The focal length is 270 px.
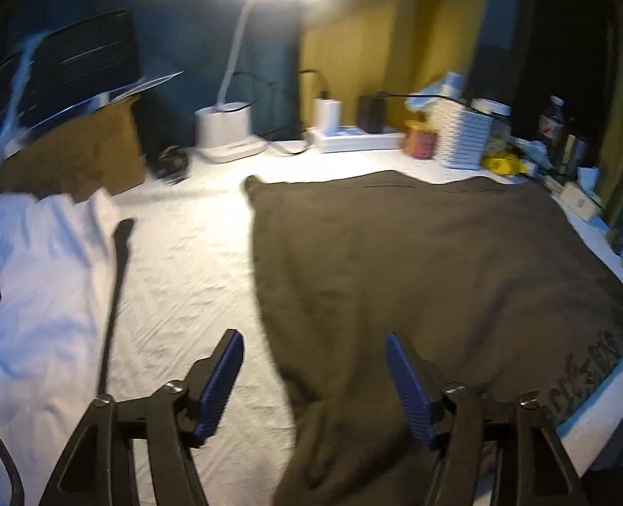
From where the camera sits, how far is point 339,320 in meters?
0.178

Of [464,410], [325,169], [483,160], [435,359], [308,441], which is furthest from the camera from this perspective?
[483,160]

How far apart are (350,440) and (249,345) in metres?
0.091

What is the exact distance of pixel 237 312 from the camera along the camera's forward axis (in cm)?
19.0

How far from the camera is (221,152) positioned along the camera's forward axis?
1.242ft

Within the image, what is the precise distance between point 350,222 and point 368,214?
2.9 centimetres

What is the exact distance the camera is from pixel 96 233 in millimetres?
199

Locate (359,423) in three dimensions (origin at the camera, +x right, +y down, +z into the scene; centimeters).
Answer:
(2.6, 9.4, 12.4)

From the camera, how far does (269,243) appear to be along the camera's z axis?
0.767ft

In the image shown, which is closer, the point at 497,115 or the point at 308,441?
the point at 308,441

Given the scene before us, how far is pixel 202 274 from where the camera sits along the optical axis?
21.3 centimetres

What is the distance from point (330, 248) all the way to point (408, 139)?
12.76 inches

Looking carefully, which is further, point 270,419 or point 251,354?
point 251,354

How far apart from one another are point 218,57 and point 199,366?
0.433 meters

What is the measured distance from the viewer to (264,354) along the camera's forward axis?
0.549 feet

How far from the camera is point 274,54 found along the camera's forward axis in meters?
0.347

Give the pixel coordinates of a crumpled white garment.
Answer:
[35, 284]

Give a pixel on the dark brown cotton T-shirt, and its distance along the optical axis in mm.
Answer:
[427, 274], 227 mm

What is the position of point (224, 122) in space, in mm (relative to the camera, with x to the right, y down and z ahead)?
(-139, -209, 375)
